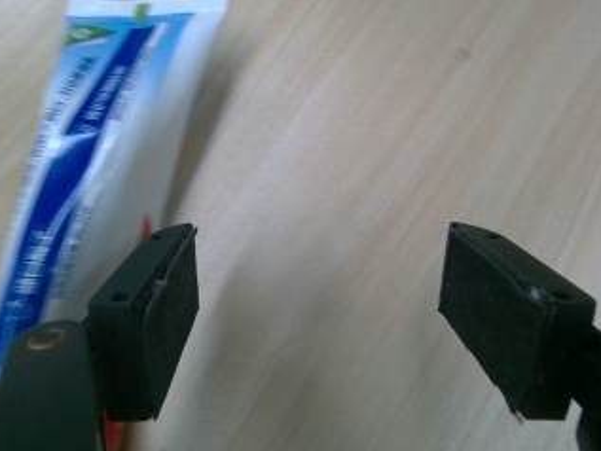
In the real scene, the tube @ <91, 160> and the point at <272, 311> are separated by 7.4 cm, point to point.
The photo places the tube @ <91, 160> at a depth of 11.5 cm.
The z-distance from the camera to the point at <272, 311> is 14.0 cm.
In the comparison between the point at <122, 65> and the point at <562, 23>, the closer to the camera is the point at <122, 65>.
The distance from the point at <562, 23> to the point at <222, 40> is 13.7 cm.
